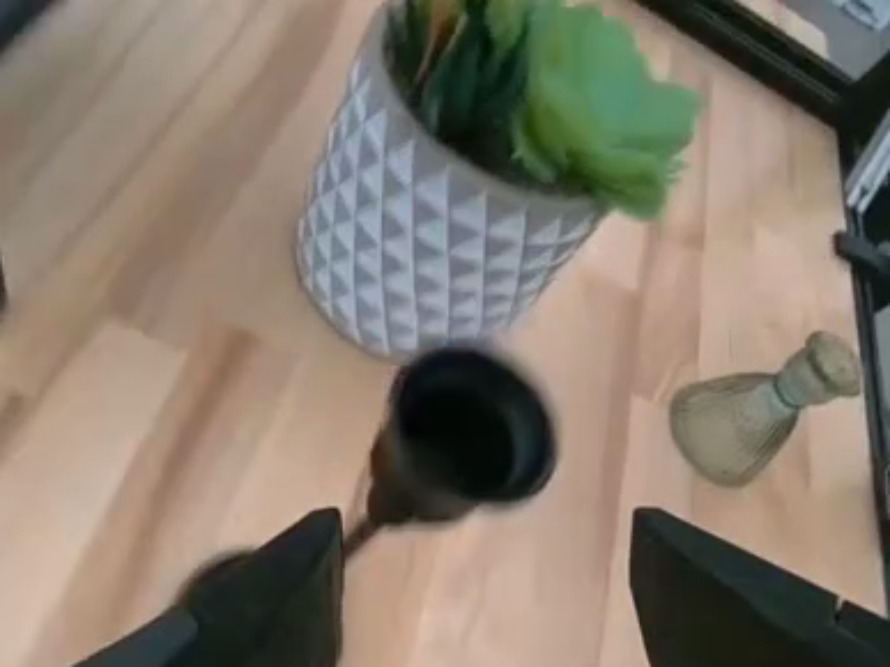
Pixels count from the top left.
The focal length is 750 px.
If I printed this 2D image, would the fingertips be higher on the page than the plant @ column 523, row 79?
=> no
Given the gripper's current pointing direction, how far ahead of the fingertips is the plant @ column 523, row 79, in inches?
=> ~7.8 inches
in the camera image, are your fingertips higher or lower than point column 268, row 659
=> higher
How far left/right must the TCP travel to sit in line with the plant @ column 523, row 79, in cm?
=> 2.5 centimetres right
